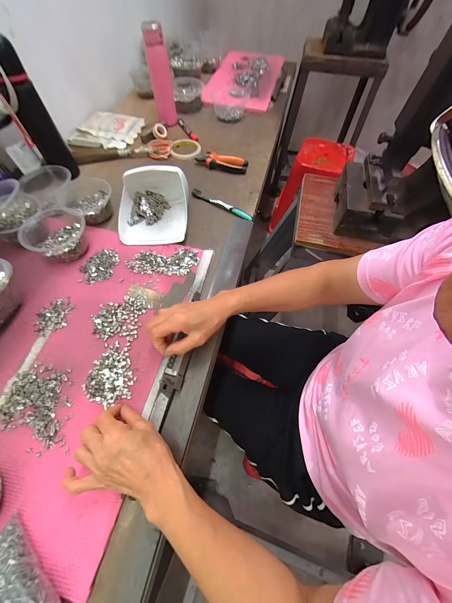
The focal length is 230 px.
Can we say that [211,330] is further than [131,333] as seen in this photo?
No

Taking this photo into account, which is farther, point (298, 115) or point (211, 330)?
point (298, 115)

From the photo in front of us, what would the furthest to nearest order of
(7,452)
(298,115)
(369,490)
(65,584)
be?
(298,115) → (7,452) → (65,584) → (369,490)

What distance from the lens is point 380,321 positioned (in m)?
0.297

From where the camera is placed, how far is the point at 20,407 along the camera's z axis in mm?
339

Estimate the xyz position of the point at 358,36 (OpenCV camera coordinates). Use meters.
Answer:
(0.608, -1.219, 1.048)

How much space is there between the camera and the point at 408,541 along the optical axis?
169 mm

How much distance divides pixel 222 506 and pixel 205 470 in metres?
0.126

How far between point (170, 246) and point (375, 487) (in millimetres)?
490

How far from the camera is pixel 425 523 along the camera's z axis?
166 mm

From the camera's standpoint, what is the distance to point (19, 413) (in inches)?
13.21

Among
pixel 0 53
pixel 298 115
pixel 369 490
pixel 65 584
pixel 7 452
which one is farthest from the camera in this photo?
pixel 298 115

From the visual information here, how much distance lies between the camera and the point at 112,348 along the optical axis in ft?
1.270

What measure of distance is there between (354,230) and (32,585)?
784 millimetres

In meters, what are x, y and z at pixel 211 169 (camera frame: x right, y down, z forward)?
(-0.041, -0.375, 0.649)

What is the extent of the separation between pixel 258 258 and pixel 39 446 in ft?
3.287

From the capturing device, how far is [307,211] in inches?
25.08

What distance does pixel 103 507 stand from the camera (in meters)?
0.291

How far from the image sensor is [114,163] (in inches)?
26.55

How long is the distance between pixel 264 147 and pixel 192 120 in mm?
321

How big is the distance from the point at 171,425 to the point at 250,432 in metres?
0.252

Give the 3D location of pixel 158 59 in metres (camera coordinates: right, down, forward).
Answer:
(-0.198, -0.710, 0.669)
